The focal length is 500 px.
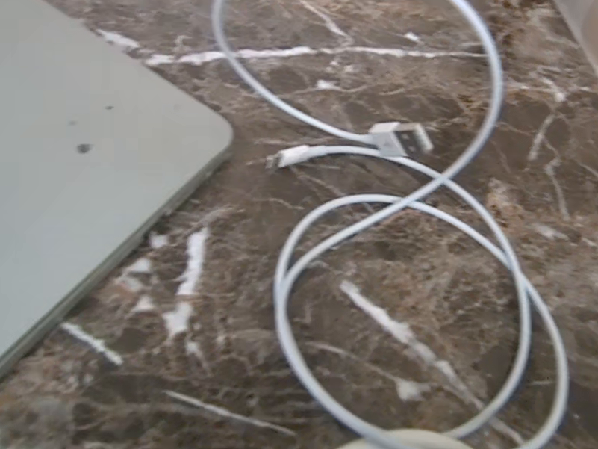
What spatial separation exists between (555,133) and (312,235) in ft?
0.497

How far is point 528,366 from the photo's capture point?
0.585ft

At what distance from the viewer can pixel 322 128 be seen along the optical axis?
0.226 meters

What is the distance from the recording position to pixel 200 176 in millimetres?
189

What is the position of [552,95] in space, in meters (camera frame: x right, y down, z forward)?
(0.145, -0.069, 0.270)

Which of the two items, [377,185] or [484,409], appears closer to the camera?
[484,409]

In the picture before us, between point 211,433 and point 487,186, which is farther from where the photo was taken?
point 487,186

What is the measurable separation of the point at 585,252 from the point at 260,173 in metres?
0.146

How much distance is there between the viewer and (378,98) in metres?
0.246

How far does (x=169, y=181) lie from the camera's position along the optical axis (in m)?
0.182

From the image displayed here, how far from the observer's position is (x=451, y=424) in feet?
0.538

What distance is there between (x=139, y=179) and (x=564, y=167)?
0.649 feet

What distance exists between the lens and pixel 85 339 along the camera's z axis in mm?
163

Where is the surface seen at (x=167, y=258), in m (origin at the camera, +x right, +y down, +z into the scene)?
(-0.045, 0.011, 0.182)

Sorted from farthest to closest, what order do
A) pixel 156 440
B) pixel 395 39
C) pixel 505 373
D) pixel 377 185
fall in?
pixel 395 39
pixel 377 185
pixel 505 373
pixel 156 440

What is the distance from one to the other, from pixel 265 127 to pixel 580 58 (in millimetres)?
213

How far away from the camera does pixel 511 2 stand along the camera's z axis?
12.60 inches
